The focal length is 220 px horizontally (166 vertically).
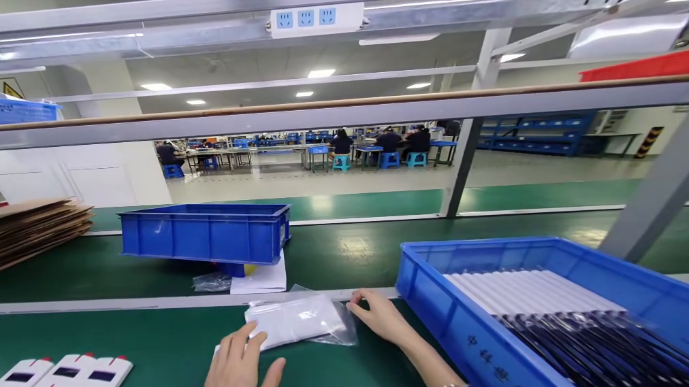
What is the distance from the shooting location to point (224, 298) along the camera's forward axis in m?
0.48

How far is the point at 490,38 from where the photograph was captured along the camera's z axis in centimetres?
82.3

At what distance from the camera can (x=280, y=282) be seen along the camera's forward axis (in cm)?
56.5

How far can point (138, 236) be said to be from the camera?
45.9 cm

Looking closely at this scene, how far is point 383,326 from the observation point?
42.5 cm

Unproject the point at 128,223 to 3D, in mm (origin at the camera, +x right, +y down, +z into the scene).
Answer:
(-594, 117, 450)

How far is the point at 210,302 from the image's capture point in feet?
1.52

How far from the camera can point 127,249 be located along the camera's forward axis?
46.0 centimetres

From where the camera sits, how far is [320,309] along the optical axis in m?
0.49

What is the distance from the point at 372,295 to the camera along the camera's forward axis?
49.3cm
